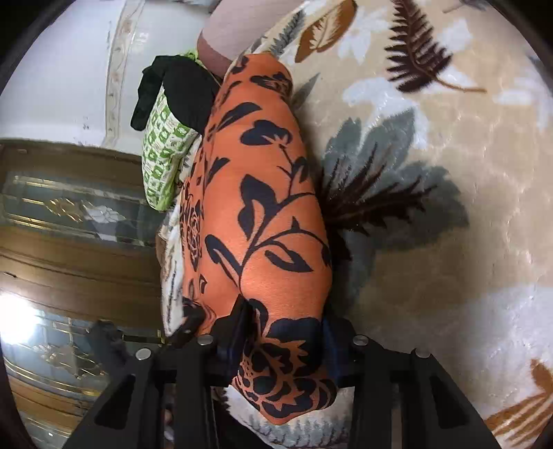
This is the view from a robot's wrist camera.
relative depth pixel (347, 165) wrt pixel (287, 298):
5.2 centimeters
more remote of pixel (98, 197) and pixel (440, 110):
pixel (98, 197)
point-to-point distance pixel (247, 370)–pixel (332, 335):
5.5 centimeters
closer: pixel (332, 335) or pixel (395, 376):
pixel (395, 376)
pixel (247, 370) distance from lens:
10.2 centimeters
